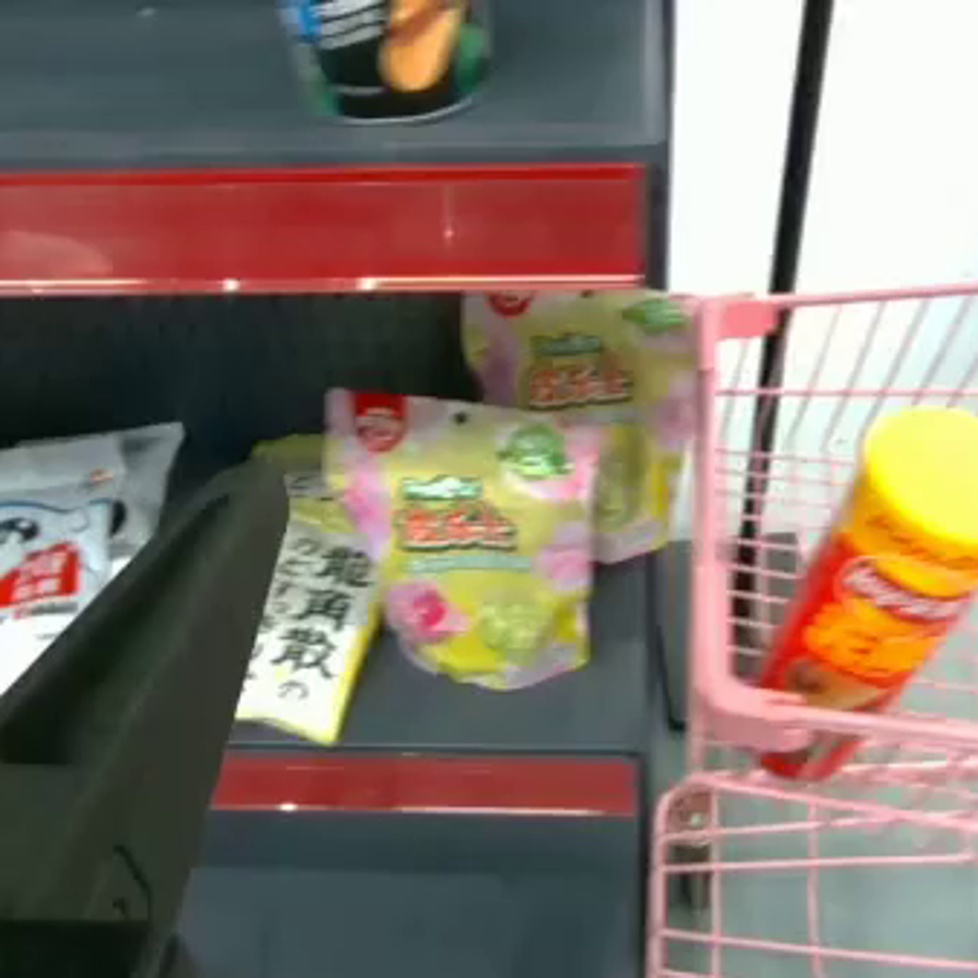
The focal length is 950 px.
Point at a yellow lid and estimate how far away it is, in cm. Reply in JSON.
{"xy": [944, 461], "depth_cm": 36.3}
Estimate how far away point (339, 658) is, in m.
0.652
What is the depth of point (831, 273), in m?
1.941
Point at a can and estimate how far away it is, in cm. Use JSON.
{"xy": [918, 536], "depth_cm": 35.1}
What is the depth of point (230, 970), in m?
0.917
